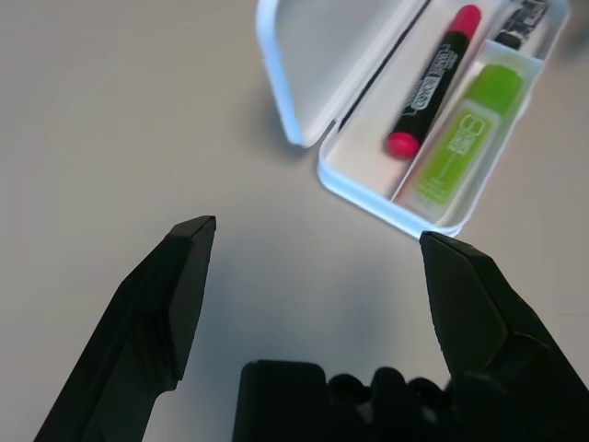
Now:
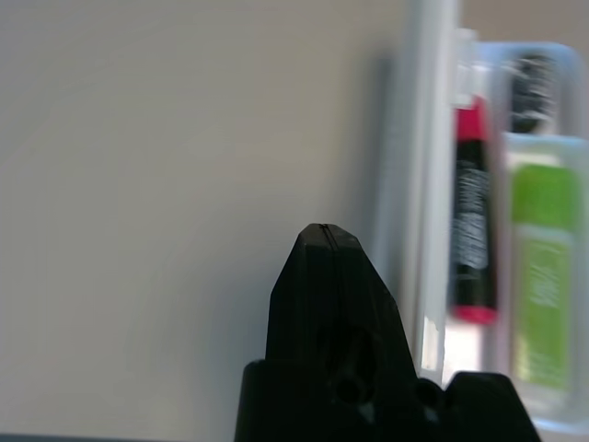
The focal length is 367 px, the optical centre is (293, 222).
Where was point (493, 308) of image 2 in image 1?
[419, 140]
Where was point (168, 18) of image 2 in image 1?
out of view
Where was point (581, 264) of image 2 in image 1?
[496, 140]
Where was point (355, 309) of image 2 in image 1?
on the gripper
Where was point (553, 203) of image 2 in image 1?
[497, 91]
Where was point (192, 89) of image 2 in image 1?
out of view
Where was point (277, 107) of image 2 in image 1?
out of view
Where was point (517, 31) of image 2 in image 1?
out of view
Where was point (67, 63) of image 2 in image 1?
out of view
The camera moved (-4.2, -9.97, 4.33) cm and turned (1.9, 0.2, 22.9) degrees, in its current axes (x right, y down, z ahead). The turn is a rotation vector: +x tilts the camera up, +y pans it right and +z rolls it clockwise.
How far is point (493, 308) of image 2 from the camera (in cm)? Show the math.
Same point in image 1: (419, 140)
Lens distortion: small
Corrected for the turn = (419, 140) rotated by (-1.9, -0.2, -22.9) degrees = (377, 111)
Shift in y = 111 - 308 = -197 px
Pixels from centre = 111 - 222 = -111 px
Depth = (focal length * move down - pixels from centre * move ahead) / shift = (367 * (-9.97) - (-111) * 4.33) / (-197) = (-3658.99 - (-480.63)) / (-197) = -3178.36 / (-197) = 16.1 cm
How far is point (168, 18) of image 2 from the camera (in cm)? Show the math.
Same point in image 1: out of view, so can't triangulate
Depth by eye ≈ 28.6 cm
